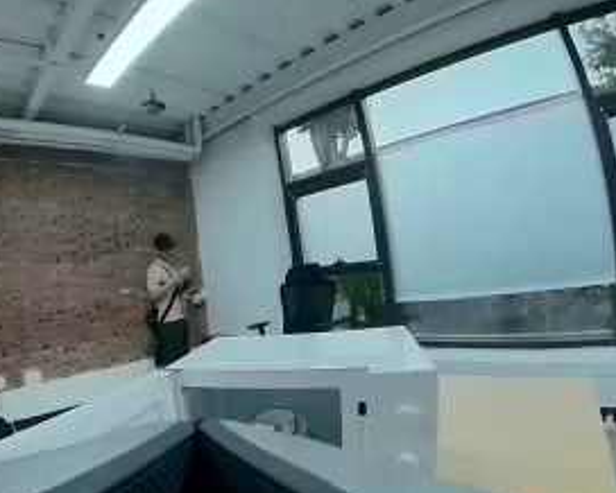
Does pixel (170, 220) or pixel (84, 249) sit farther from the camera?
Pixel (170, 220)
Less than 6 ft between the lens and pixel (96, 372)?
No
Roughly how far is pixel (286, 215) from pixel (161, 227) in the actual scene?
4.3 ft
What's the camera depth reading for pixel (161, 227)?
10.7 ft
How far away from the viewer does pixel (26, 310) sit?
6.9 ft
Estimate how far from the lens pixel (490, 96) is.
7.5 ft
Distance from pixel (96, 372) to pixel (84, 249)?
3.7 ft
